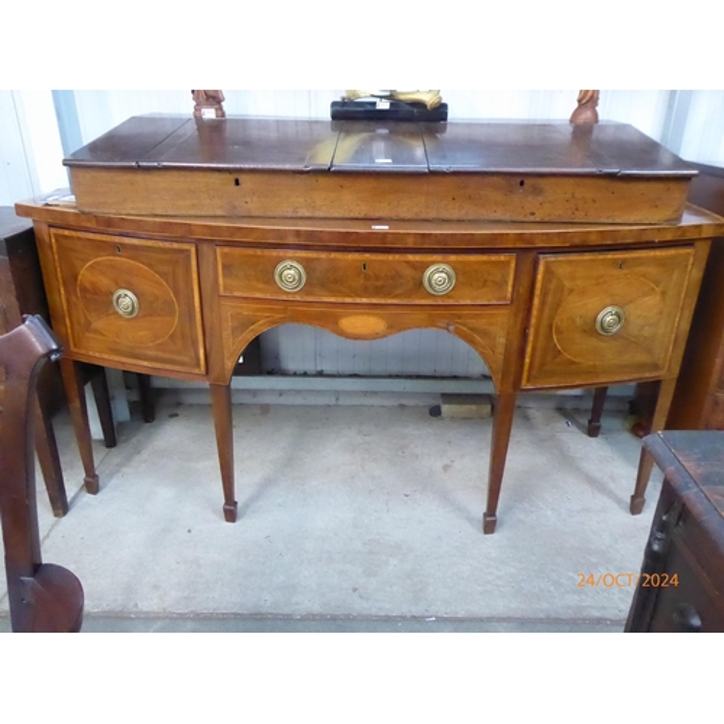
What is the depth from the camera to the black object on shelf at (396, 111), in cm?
161.2
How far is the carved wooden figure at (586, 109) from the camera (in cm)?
164.0
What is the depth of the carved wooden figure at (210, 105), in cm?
166.6
